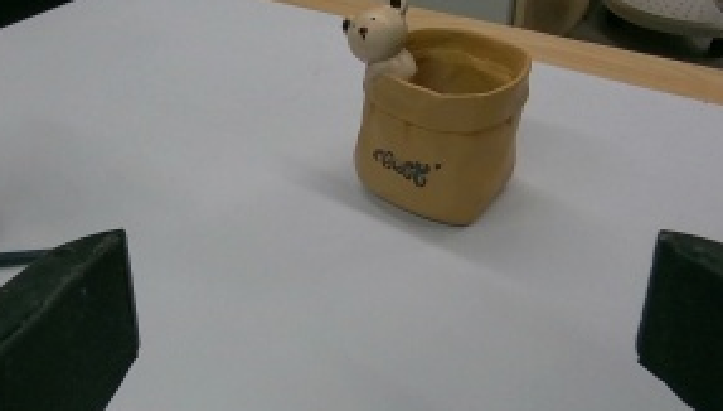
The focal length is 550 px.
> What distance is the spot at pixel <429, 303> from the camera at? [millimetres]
245 millimetres
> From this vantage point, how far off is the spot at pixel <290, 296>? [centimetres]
25.2 centimetres
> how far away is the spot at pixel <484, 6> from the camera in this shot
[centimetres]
150.6 centimetres
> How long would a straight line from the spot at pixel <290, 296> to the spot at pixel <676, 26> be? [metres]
1.767 metres
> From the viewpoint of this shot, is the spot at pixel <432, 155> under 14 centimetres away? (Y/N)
N
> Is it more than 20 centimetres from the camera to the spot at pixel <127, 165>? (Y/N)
Y
